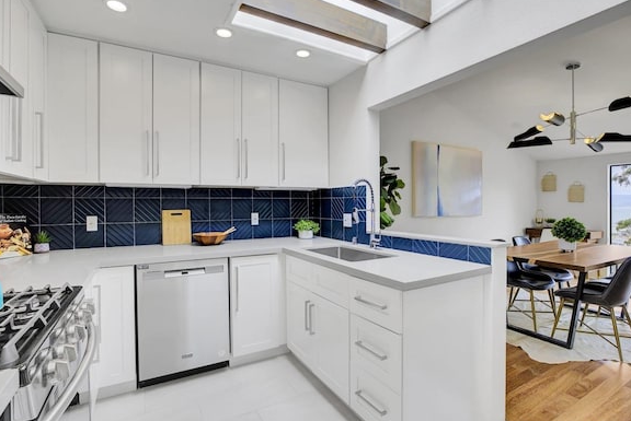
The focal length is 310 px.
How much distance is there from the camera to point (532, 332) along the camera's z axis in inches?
118

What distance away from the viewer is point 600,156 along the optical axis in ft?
19.5

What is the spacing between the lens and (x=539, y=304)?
156 inches

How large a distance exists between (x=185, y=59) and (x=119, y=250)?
154cm

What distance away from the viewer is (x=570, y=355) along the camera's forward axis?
2.62 meters

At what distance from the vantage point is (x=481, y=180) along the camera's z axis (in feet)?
16.6

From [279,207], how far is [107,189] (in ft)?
4.92

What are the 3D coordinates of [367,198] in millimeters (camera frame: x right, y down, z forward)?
(423, -99, 2587)

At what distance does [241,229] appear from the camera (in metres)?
2.97

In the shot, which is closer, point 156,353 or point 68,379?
point 68,379

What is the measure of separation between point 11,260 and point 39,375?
166cm

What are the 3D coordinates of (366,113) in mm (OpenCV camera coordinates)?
(419, -811, 2616)

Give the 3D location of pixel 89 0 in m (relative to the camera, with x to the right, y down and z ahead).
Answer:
(-1.28, -1.18, 1.71)

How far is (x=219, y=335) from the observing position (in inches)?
89.3

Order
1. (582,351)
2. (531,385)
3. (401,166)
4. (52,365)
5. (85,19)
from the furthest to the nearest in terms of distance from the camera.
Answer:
(401,166) > (582,351) > (531,385) > (85,19) > (52,365)

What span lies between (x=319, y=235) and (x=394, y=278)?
5.98 feet

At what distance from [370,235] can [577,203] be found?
5.93 m

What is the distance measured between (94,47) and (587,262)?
425 cm

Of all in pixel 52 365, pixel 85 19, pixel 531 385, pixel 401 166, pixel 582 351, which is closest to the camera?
pixel 52 365

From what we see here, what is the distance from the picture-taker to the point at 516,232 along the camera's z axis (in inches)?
238

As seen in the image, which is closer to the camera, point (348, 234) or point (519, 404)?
point (519, 404)

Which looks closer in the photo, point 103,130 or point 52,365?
point 52,365

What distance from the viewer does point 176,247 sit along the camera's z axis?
245 centimetres
